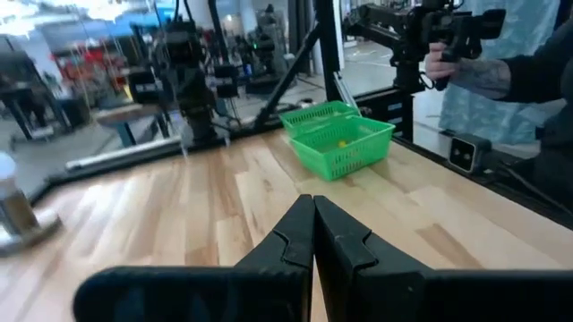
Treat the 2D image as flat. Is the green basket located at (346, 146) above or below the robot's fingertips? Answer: In the 2D image, the green basket located at (346, 146) is above the robot's fingertips.
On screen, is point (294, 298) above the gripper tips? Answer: No.
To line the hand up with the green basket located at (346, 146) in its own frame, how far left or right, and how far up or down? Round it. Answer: To line the gripper up with the green basket located at (346, 146) in its own frame, it should move 0.08 meters right and 0.08 meters down.
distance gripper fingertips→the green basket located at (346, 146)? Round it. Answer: About 0.37 meters from the green basket located at (346, 146).
